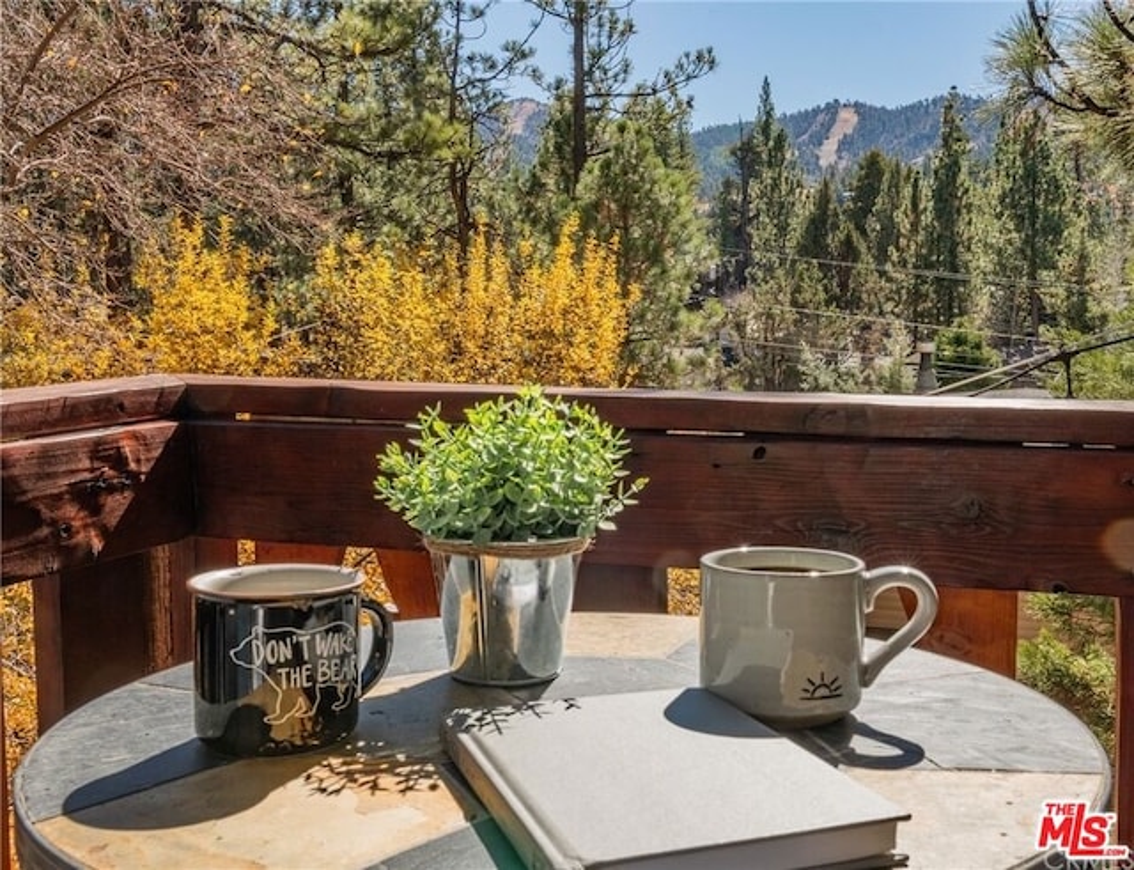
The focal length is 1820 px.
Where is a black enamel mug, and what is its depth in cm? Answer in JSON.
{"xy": [282, 656], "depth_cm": 98.4}
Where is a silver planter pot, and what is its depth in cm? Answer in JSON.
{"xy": [505, 608], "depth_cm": 108.7}
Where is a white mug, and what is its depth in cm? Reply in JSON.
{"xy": [798, 629], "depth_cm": 100.7}
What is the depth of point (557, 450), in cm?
108.2
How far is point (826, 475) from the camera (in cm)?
141.5
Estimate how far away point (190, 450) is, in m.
1.548
